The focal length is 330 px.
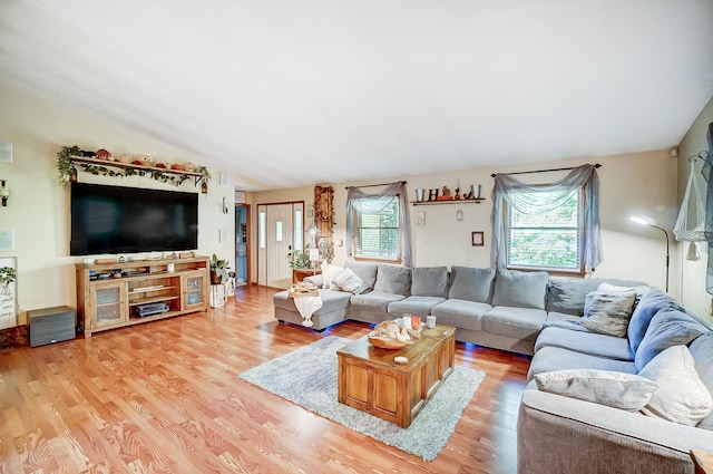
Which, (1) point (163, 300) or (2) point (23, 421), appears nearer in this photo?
(2) point (23, 421)

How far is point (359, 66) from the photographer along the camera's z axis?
2875 millimetres

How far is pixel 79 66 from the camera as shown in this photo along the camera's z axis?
11.7ft

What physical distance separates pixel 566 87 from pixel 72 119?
19.4 feet

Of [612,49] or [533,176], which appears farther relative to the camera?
[533,176]

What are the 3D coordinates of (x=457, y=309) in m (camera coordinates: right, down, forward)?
(1.19, 0.85, 3.88)

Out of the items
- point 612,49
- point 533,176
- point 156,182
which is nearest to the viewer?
point 612,49

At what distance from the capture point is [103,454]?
205 centimetres

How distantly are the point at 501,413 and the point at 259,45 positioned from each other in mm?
3525

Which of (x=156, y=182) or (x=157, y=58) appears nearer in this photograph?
(x=157, y=58)

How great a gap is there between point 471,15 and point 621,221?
10.6 ft

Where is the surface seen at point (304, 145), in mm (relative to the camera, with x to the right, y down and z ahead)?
(-753, -1327, 4785)

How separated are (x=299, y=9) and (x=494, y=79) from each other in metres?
1.67

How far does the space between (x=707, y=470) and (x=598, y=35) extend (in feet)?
8.01

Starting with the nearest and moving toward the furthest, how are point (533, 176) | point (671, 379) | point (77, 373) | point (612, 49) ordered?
1. point (671, 379)
2. point (612, 49)
3. point (77, 373)
4. point (533, 176)

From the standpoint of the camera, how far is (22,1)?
8.95ft

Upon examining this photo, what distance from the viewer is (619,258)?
3.95 meters

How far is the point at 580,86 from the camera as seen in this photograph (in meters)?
2.77

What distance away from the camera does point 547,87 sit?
283 cm

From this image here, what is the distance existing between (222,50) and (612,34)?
9.83 feet

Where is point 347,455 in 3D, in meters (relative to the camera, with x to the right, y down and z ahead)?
(-0.06, 1.35, 2.03)

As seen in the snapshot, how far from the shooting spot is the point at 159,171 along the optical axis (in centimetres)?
520

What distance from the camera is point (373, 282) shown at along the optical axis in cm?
523
